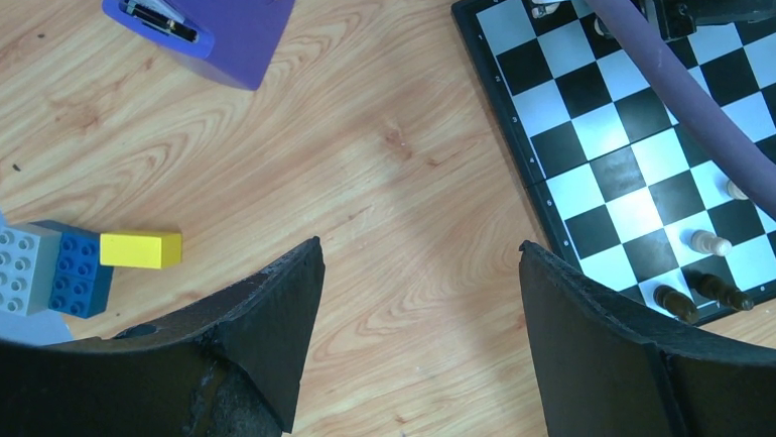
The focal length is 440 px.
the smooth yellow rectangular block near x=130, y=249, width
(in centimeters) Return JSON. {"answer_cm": 2.8}
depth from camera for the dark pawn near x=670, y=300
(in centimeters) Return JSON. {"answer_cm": 29.6}
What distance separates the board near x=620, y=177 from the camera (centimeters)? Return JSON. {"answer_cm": 31.0}
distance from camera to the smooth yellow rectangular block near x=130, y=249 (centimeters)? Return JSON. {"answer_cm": 33.1}
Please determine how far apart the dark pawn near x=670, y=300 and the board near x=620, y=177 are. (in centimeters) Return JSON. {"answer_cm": 9.0}
